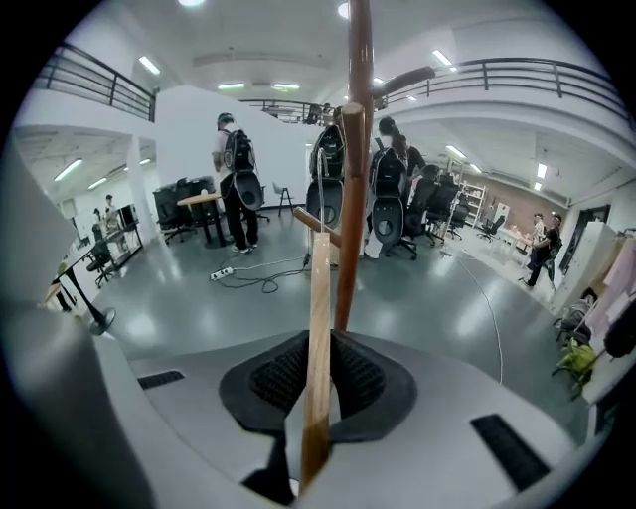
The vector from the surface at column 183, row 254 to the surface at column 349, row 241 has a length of 108.6 inches.
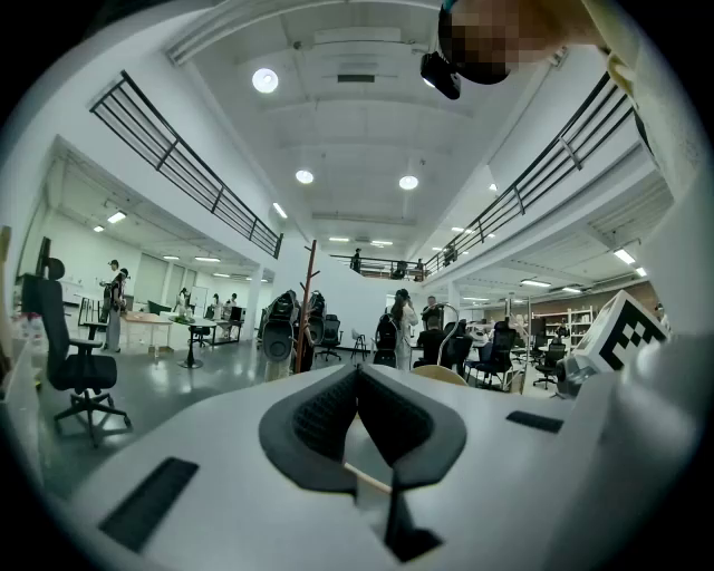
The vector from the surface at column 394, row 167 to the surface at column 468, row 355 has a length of 224.8 inches.
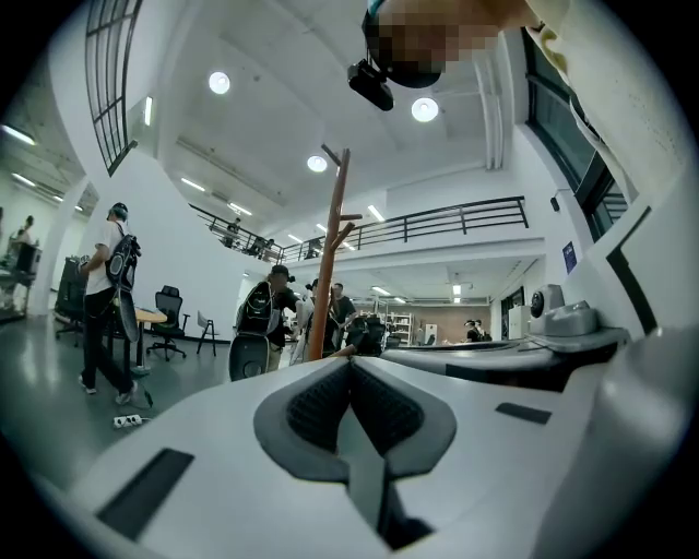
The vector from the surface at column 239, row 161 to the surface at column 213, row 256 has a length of 163.8 inches.
